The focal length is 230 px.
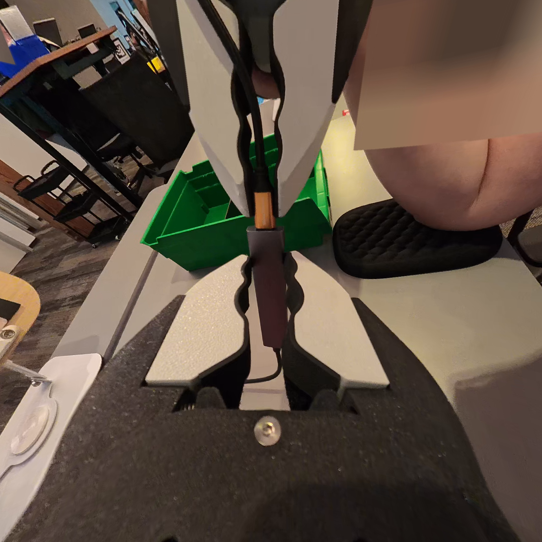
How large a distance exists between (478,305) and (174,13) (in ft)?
1.068

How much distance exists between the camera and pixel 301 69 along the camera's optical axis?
3.83 inches

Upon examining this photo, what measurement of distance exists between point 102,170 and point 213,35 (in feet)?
8.830

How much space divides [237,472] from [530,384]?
274 mm

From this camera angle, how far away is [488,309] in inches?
9.08

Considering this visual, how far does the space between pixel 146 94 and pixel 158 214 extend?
1247 mm

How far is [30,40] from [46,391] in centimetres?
233.5

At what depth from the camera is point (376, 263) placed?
285mm

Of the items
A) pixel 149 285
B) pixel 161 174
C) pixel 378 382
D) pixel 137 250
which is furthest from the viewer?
pixel 161 174

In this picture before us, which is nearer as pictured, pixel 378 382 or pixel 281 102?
pixel 378 382

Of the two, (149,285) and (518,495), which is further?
(149,285)

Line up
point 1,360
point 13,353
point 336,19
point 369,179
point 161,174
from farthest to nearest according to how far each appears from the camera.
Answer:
point 13,353 → point 161,174 → point 369,179 → point 1,360 → point 336,19

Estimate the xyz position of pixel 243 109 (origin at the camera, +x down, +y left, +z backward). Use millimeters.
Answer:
(-81, 14, -114)

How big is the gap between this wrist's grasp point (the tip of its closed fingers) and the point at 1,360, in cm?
37.0

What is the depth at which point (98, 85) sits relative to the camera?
1.058 metres

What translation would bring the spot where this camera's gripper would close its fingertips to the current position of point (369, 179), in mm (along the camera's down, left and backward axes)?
(-154, -176, -260)

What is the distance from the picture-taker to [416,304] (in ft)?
0.849

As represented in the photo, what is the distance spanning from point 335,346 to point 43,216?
3279 millimetres

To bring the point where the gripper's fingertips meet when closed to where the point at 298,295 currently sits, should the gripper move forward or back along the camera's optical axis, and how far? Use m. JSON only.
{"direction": "back", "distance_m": 0.047}

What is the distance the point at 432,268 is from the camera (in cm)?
26.7

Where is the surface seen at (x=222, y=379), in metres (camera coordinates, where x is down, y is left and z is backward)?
(0.032, 0.014, -0.068)

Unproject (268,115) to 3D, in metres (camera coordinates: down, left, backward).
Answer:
(-0.575, 0.008, -0.838)

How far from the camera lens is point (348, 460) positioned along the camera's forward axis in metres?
0.045

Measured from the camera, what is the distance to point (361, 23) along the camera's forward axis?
91 mm

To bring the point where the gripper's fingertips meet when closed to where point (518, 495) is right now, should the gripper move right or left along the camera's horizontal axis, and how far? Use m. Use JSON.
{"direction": "right", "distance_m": 0.177}

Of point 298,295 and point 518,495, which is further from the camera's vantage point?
point 518,495

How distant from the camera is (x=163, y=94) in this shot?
127.9 cm
